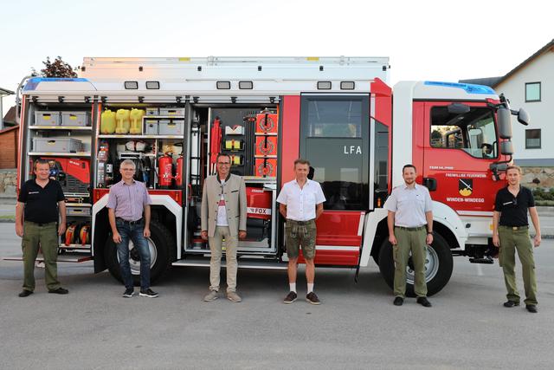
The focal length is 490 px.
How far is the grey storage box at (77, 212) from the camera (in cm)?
739.1
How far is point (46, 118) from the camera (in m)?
7.449
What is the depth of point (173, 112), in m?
7.285
